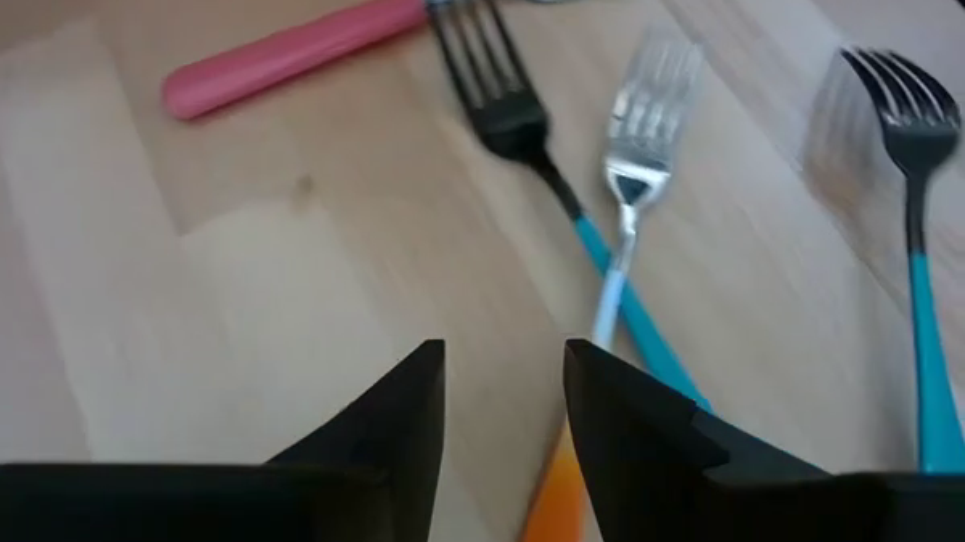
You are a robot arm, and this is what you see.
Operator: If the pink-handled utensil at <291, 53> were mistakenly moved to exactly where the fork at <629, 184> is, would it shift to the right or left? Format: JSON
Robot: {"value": "right"}
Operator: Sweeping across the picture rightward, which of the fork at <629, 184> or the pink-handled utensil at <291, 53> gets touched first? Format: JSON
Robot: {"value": "the pink-handled utensil"}
